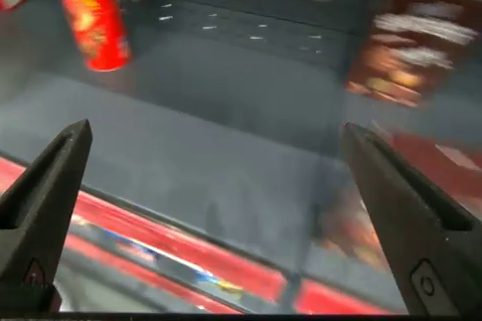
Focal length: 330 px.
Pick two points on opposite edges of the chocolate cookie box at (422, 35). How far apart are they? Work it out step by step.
Real span ≈ 11.1 cm
Edges: (374, 17), (464, 51)
Span in the image = √((464 - 374)² + (51 - 17)²) = 96 px
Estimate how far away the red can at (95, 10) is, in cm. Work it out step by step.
Real span ≈ 6.5 cm
Edges: (68, 21), (116, 3)
Span in the image = √((116 - 68)² + (21 - 3)²) = 51 px
Depth = focal length × real span / span in the image = 330 × 6.5 / 51 = 42.1 cm
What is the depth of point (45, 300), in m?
0.062
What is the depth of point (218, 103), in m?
0.428
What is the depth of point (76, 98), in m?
0.442
